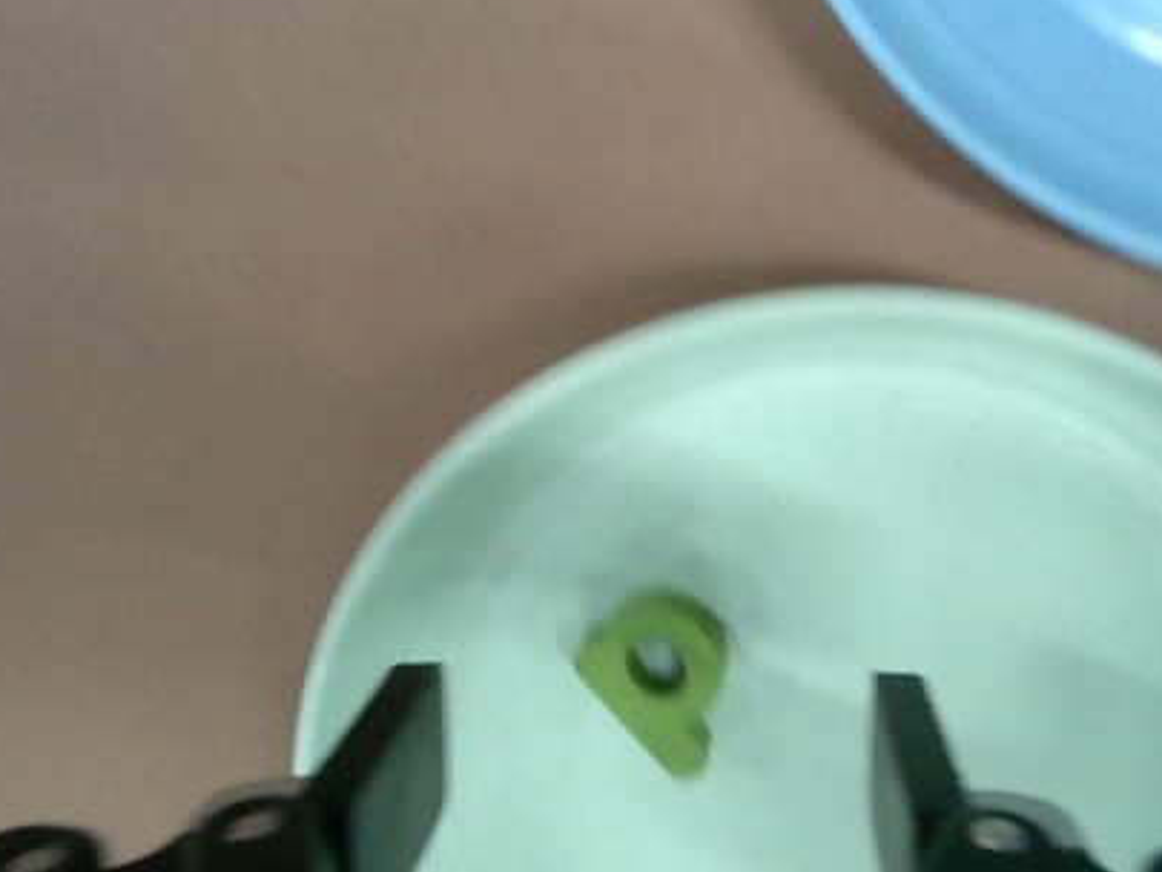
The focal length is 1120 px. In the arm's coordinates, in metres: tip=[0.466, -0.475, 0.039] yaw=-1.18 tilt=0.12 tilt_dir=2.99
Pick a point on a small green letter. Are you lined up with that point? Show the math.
Small green letter: pixel (661, 678)
Spot straight below the gripper: (678, 651)
Offset right in the picture ~ -0.004 m
Offset up in the picture ~ -0.007 m
Picture right, in the arm's axes = (cos(yaw), sin(yaw)) = (cos(-1.18), sin(-1.18)) = (0.381, -0.925)
Picture up, in the arm's axes = (-sin(yaw), cos(yaw)) = (0.925, 0.381)
Move = offset right * picture right + offset up * picture up = -0.004 * (0.381, -0.925) + (-0.007) * (0.925, 0.381) = (-0.008, 0.001) m
New position = tip + move = (0.466, -0.475) + (-0.008, 0.001) = (0.458, -0.474) m
Length of the move = sqrt((-0.008)**2 + 0.001**2) = 0.008 m
Lined up (within 0.02 m)? 0.008 < 0.02, so yes
